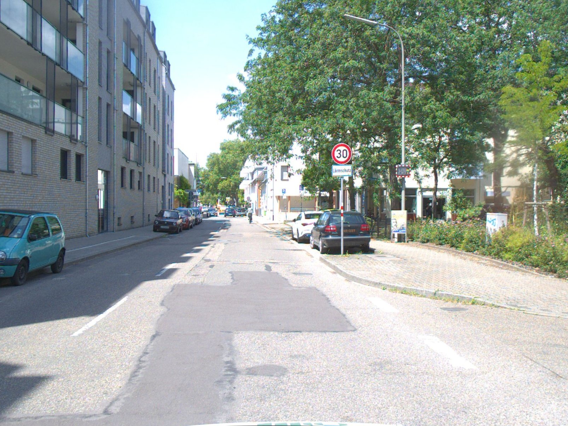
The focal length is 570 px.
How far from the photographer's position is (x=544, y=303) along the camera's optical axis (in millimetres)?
9471

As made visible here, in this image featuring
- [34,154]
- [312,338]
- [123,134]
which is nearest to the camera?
[312,338]

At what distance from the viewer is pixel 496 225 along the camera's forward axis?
56.6 ft

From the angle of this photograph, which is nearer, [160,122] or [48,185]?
[48,185]

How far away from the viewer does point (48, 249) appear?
42.2 ft

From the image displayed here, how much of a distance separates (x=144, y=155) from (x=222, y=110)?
28.8ft

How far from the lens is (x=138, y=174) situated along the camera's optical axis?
39814 millimetres

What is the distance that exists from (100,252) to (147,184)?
2396cm

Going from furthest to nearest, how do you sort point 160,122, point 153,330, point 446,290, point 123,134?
1. point 160,122
2. point 123,134
3. point 446,290
4. point 153,330

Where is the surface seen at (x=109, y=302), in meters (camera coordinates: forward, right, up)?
(9.42, -2.89, -1.42)

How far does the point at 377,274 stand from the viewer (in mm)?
13071

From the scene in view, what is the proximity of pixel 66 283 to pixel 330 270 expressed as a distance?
651 cm

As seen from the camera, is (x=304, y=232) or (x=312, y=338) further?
(x=304, y=232)

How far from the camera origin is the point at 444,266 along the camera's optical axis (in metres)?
14.5

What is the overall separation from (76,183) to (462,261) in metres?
17.5

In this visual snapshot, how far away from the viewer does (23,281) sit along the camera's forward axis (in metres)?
11.8

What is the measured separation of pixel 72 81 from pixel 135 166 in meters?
12.8

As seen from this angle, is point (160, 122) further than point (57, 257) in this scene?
Yes

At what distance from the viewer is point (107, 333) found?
726 centimetres

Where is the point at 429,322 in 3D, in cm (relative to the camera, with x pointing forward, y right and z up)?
(789, 199, -143)

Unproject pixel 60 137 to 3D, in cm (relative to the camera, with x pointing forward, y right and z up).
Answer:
(2347, -925, 299)

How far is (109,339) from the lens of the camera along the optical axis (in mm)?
6784

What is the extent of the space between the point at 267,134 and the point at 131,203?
11.7 metres
